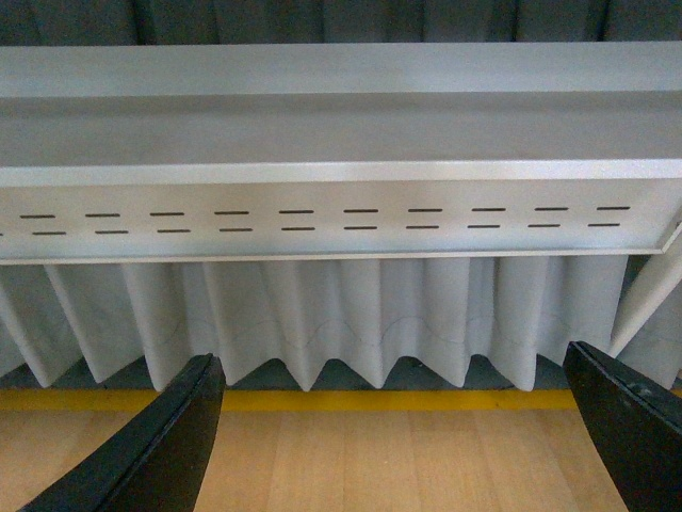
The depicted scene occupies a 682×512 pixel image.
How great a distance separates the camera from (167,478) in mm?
65

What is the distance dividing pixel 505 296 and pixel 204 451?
71.8 cm

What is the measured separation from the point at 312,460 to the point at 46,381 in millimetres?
497

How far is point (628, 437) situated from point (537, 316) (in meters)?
0.697

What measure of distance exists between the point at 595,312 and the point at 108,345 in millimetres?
840

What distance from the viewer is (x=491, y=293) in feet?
2.474

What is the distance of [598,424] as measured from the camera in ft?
0.284

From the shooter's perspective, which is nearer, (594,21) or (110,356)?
(594,21)

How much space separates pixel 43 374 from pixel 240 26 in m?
0.685

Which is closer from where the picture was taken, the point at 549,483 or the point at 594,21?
the point at 594,21

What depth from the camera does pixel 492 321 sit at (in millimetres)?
778

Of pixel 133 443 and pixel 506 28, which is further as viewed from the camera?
pixel 506 28

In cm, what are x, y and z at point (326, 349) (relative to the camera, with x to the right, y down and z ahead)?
(-2.7, 16.2, 78.1)

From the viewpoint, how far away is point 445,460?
683 mm

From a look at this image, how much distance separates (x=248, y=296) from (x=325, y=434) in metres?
0.275

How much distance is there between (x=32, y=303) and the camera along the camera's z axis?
2.420 ft

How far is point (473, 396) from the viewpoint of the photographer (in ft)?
2.550

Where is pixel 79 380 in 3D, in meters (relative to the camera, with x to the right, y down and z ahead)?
(-0.504, 0.229, 0.810)

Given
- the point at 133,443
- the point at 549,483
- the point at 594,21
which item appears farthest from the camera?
the point at 549,483

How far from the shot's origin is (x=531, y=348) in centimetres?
71.0

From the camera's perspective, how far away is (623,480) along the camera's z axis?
8.2 cm

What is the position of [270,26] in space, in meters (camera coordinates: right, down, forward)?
(-0.095, -0.314, 0.563)

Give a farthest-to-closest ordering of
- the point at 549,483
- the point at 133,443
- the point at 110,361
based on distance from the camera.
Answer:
the point at 110,361, the point at 549,483, the point at 133,443
